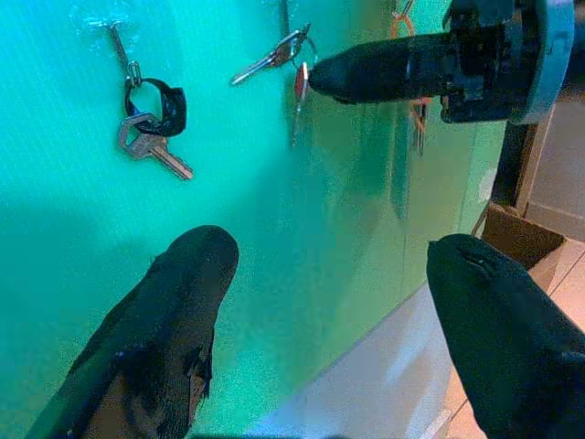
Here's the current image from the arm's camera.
Point 483,26 is it farther from camera than point 410,94? True or false? false
Report the depth value at point 453,108. Give it in centimetres. 18.4
What distance separates point 86,248 from the camera, in centimetres? 15.7
What's the depth to point 260,47, in centimetres? 18.6
